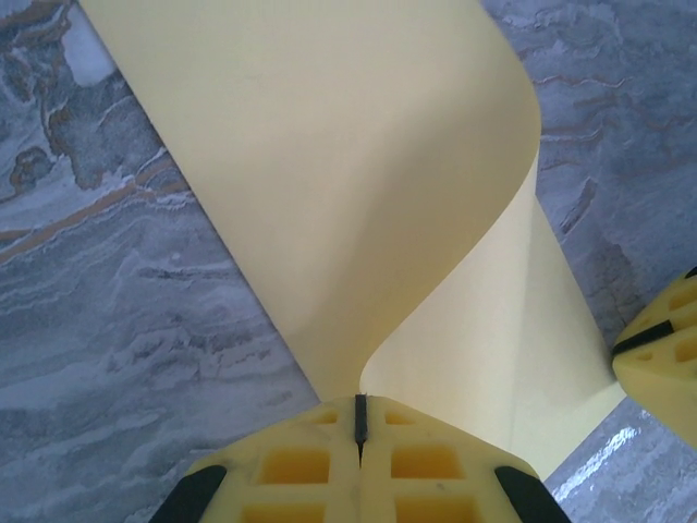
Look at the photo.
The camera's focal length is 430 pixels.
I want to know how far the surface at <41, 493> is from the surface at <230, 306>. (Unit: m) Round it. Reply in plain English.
The distance from the surface at <41, 493> to the surface at <230, 306> is 0.06 m.
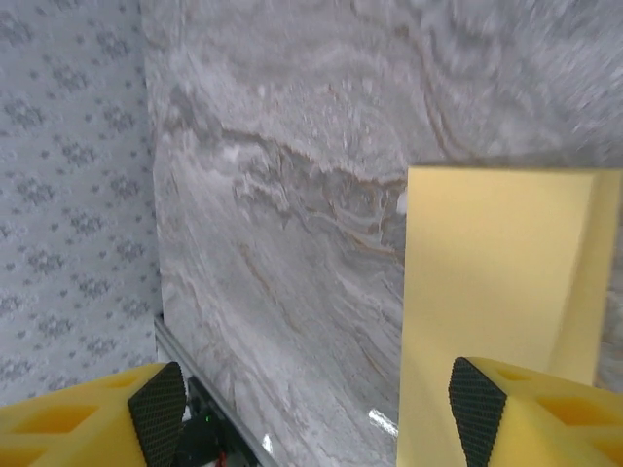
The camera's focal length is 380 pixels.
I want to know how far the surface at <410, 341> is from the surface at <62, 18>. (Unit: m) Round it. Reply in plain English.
The distance from the surface at <410, 341> to the surface at <62, 18> is 0.68 m.
